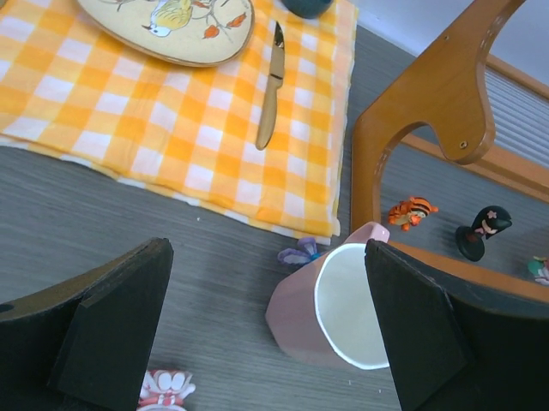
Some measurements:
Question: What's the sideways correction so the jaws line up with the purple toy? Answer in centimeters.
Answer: right 2.8 centimetres

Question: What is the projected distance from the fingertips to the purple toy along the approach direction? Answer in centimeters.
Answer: 8.8 centimetres

